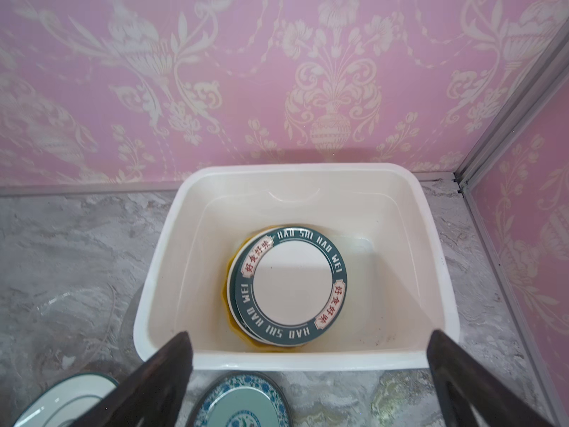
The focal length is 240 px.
### Work out whether the surface at (421, 207) or the surface at (485, 140) is the more distant one. Answer in a sentence.
The farther one is the surface at (485, 140).

### Could you estimate how far the surface at (508, 116) is from the camera (m)? Answer in a sentence.
The surface at (508, 116) sits about 0.384 m away.

### Find which of the surface at (81, 138) and the surface at (403, 117) lies farther from the camera. Tell me briefly.
Farther: the surface at (81, 138)

### Say the depth of the surface at (492, 344). (Unit: m) Answer in a sentence.
It's about 0.353 m away.

### I'm wondering how far the surface at (403, 117) is from the surface at (81, 138). (Unit: m) Answer in a sentence.
It's about 0.632 m.

### What is the distance between the camera and the surface at (261, 135) (m)? Answer in a sentence.
That's 0.481 m.

